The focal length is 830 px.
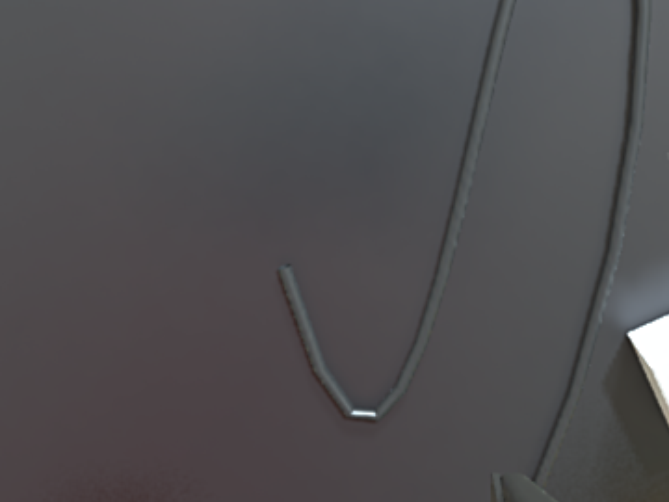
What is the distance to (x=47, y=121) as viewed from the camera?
0.21 meters

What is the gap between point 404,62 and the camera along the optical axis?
0.20 metres

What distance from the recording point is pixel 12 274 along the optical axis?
0.747 feet

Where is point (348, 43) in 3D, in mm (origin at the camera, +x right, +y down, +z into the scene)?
(4, -51, 204)

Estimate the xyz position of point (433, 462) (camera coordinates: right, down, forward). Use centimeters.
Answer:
(2.9, 6.1, 24.1)

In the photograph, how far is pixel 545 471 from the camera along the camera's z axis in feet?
0.77

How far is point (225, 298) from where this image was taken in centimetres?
22.7

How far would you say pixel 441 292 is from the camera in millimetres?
220

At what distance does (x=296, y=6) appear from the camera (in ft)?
0.66

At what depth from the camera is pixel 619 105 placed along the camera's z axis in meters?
0.20

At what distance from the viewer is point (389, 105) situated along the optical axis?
0.683ft
